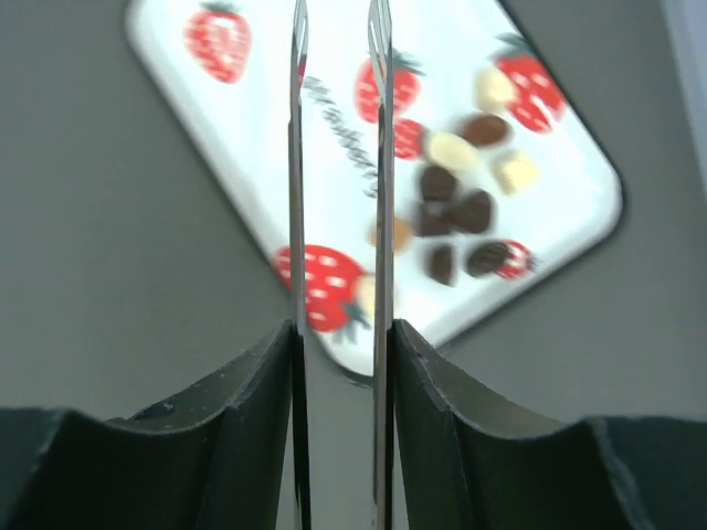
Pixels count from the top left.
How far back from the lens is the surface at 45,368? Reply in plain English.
The camera is separated from the surface at 45,368 by 31.1 centimeters.
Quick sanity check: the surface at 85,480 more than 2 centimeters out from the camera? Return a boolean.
True
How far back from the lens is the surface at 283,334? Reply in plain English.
The depth at the surface at 283,334 is 12.4 centimeters.
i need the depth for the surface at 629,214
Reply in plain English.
The distance between the lens and the surface at 629,214 is 34.0 centimeters.
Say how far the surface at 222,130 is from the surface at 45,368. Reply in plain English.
A straight line from the surface at 222,130 to the surface at 45,368 would be 21.7 centimeters long.
